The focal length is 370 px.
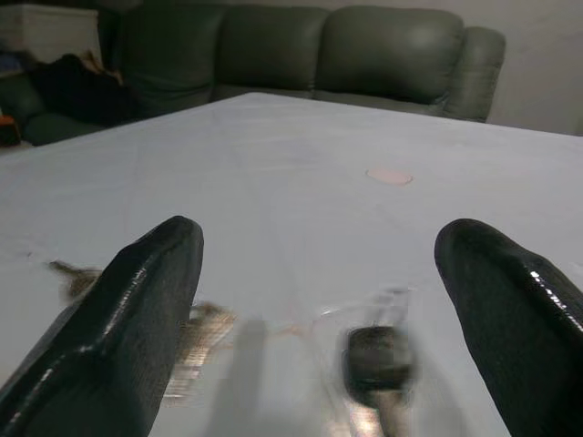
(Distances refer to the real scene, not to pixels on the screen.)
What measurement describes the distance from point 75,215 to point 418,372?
26.6 cm

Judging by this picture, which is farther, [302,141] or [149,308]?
[302,141]

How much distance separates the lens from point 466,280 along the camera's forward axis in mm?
87

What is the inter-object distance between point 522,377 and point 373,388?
10.8 centimetres

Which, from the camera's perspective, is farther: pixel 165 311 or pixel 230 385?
pixel 230 385

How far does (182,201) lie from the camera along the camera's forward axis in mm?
325

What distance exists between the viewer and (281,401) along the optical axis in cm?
16.0

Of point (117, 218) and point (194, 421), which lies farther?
point (117, 218)

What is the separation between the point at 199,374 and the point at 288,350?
0.045 metres

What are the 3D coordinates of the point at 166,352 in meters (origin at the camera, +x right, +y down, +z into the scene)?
(-0.025, 0.029, 0.075)

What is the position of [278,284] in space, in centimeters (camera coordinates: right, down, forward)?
(-0.8, 4.6, 23.3)

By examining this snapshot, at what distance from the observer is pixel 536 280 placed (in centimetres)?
6.7

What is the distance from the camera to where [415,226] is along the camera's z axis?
317mm

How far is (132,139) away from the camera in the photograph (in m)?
0.473

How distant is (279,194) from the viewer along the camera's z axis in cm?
35.5

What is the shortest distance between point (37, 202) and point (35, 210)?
0.053 feet

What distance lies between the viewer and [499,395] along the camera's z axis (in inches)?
2.97
